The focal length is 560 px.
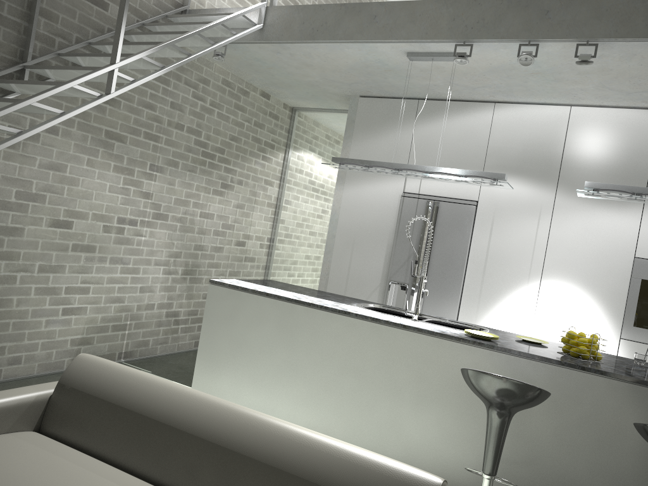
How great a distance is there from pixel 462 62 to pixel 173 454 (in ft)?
10.5

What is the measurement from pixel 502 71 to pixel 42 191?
3.68 metres

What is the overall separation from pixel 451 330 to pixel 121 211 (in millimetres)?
2987

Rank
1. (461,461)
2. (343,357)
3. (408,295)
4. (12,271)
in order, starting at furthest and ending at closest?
(408,295) > (12,271) > (343,357) > (461,461)

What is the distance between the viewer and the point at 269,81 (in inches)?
238

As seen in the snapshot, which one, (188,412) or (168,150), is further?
(168,150)

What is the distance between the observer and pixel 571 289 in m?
4.95

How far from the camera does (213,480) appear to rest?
83.8 inches

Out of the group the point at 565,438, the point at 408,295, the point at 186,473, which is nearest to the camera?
the point at 186,473

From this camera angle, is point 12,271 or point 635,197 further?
point 12,271

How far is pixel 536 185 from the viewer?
16.8ft

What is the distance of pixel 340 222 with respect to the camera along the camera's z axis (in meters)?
5.99

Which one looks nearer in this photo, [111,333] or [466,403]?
[466,403]

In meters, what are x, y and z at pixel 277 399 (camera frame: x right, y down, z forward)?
(-0.33, 1.12, 4.02)

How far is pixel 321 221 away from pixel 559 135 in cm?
286

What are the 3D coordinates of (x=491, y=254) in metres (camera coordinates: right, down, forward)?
(1.57, 0.10, 5.27)

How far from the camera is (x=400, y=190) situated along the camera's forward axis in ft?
18.7

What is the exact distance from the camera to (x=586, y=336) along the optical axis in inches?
192

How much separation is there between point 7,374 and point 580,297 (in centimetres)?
469

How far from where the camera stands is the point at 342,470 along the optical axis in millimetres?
1981

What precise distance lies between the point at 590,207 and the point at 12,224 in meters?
4.66

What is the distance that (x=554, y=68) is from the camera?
4254 millimetres

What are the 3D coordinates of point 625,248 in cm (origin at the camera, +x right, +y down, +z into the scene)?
(257, 5, 479)
